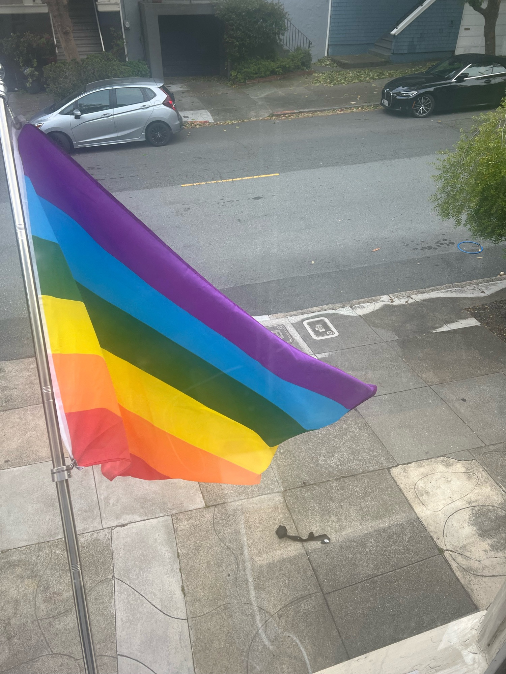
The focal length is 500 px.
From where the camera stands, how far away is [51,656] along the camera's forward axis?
336 cm

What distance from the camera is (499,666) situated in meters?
2.62

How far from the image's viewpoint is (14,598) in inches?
146

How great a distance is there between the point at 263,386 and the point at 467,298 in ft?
18.8

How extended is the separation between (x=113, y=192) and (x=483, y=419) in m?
8.42

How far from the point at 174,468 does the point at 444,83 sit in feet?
50.4

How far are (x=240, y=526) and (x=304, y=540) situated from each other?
54 cm

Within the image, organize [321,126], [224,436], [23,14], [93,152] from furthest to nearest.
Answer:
[321,126], [93,152], [23,14], [224,436]

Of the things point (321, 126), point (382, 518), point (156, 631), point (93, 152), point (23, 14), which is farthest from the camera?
point (321, 126)

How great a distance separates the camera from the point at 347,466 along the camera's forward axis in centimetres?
475

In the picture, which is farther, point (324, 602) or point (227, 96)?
point (227, 96)

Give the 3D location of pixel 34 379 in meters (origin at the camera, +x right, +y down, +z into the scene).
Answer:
(-2.59, 0.51, 5.91)

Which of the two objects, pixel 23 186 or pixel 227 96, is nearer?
pixel 23 186

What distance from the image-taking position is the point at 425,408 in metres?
5.37

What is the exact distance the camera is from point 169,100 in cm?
1213

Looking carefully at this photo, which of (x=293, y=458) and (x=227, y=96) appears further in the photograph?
(x=227, y=96)

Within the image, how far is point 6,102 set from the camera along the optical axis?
215 cm

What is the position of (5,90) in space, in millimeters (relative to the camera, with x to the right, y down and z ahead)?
(-1105, -1102, 2236)

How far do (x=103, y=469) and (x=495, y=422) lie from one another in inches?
164

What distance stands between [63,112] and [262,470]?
37.9 ft

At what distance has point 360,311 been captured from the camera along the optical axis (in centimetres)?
710

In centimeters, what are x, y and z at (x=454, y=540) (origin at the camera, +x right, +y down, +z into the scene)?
(164, 165, 406)

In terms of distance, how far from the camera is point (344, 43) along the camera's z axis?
938 cm
